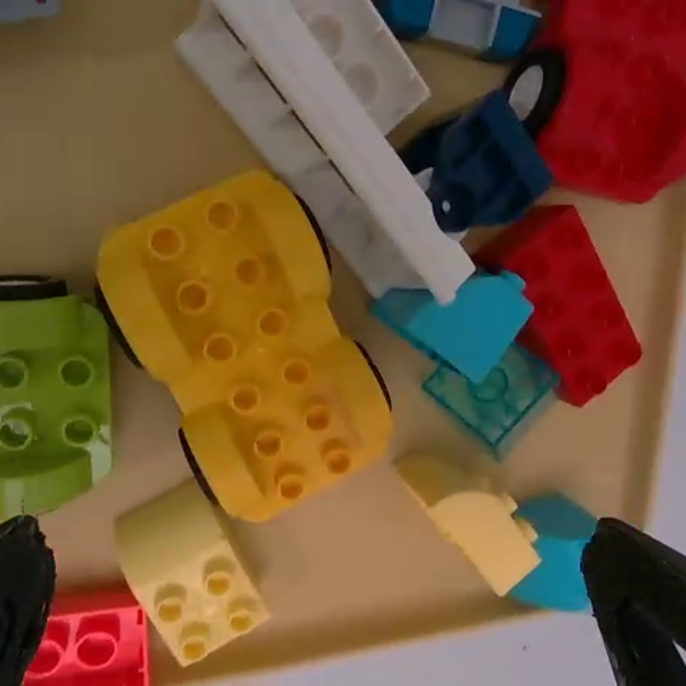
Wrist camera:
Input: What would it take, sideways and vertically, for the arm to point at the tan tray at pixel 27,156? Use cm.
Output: 7.9 centimeters to the left; 5.2 centimeters up
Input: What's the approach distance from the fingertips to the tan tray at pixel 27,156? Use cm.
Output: 9.1 centimeters
